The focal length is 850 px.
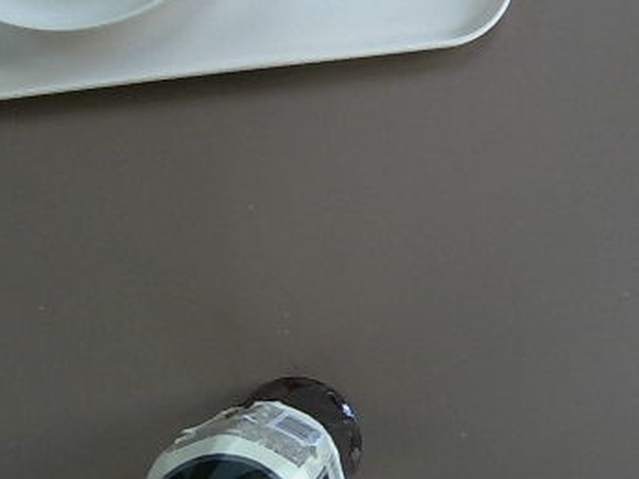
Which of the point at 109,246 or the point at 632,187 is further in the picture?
the point at 109,246

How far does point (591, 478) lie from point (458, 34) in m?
0.229

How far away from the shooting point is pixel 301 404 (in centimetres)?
37.9

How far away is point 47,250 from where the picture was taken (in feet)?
1.476

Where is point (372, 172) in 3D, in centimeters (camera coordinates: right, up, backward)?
(2.7, 3.4, -43.4)

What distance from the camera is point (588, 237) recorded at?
0.420 meters

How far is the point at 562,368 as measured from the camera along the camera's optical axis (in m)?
0.418

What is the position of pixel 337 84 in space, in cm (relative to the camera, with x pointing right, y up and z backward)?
(0.9, 7.9, -43.8)

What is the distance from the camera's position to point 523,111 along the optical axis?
427 mm

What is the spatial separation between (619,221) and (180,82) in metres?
0.233

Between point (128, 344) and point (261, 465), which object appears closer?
point (261, 465)

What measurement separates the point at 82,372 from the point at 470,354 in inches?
7.87

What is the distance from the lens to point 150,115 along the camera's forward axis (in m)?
0.448

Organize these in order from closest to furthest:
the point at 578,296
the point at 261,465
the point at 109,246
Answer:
the point at 261,465, the point at 578,296, the point at 109,246

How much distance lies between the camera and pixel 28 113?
455 millimetres

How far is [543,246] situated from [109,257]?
0.222 meters

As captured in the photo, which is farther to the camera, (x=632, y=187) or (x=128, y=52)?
(x=128, y=52)

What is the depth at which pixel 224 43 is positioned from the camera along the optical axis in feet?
1.455

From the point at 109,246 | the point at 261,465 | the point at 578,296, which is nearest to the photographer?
the point at 261,465

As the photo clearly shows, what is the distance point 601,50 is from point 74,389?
12.51 inches

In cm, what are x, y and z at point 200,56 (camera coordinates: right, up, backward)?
(-6.1, 9.4, -44.4)

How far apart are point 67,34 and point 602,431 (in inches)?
13.36

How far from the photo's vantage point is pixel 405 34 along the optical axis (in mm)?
434
